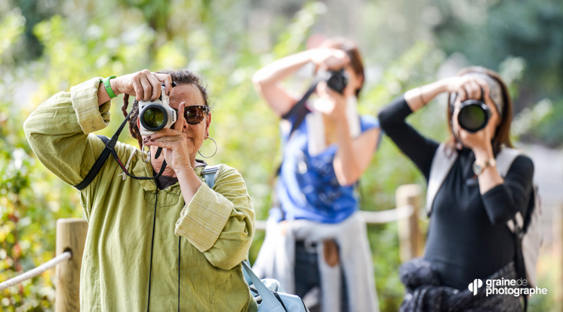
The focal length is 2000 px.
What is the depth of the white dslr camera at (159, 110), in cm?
496.7
